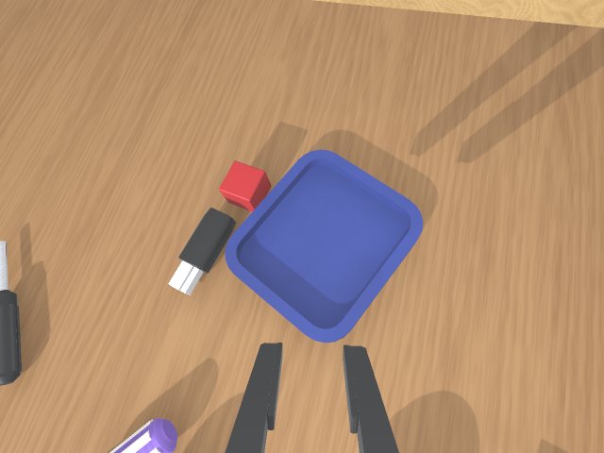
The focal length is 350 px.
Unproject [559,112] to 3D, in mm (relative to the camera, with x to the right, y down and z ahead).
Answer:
(158, -70, 215)

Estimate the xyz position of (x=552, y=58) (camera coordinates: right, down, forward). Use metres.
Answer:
(0.164, -0.109, 0.228)

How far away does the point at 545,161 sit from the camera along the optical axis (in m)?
0.205

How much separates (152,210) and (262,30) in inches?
6.25

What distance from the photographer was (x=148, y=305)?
0.202m

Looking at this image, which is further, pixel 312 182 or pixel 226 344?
pixel 312 182

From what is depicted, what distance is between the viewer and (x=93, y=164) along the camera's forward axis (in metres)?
0.240

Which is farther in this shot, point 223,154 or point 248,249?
point 223,154

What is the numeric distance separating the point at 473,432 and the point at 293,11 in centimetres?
29.4

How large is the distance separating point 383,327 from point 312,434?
63 mm

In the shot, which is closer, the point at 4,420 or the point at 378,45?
the point at 4,420

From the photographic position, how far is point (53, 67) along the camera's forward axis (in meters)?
0.276

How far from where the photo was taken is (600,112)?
0.694 feet

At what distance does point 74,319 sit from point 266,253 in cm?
11.9

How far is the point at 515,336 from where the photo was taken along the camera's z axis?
176mm

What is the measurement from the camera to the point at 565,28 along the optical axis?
23.5 centimetres

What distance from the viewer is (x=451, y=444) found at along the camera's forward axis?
0.163 meters
